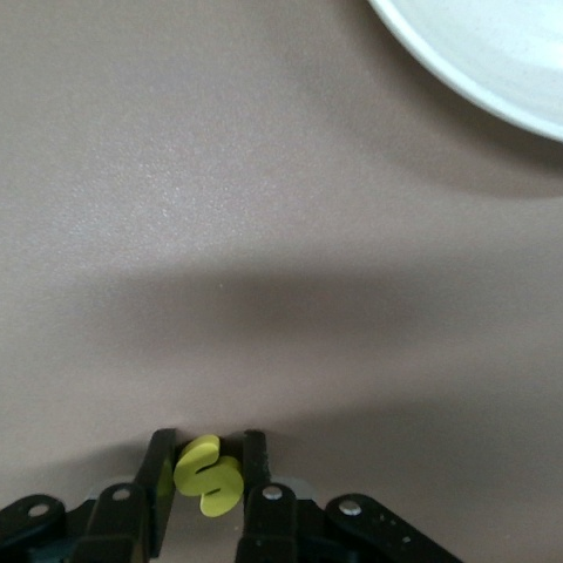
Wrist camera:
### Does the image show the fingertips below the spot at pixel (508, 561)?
no

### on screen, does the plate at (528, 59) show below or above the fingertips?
above

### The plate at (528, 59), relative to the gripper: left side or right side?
right

